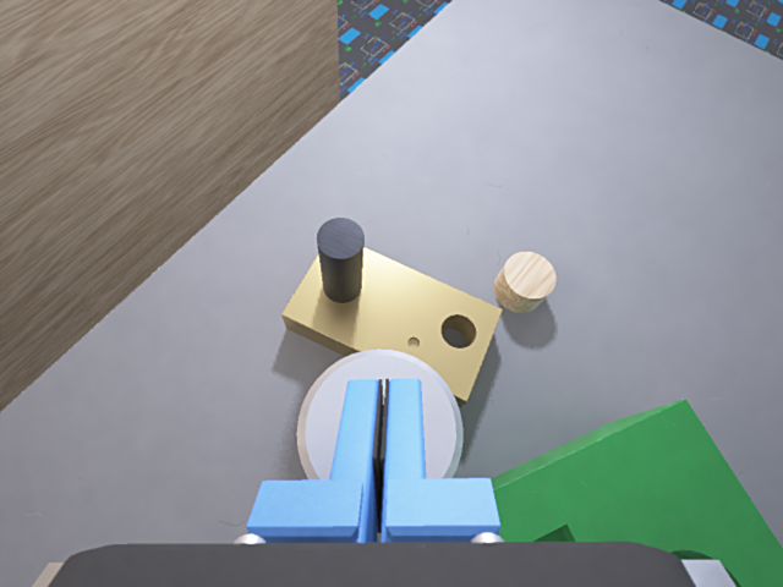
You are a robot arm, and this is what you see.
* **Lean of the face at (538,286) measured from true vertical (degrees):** 90
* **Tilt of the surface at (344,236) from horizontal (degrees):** 0
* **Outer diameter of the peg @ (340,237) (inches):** 1.1
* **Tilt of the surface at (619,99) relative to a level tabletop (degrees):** 0
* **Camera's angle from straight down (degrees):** 25
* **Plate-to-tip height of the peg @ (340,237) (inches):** 2.5
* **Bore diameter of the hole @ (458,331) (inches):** 1.0
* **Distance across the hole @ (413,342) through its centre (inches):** 0.3
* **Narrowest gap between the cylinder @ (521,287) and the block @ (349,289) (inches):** 0.7
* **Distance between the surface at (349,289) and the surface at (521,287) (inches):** 4.9
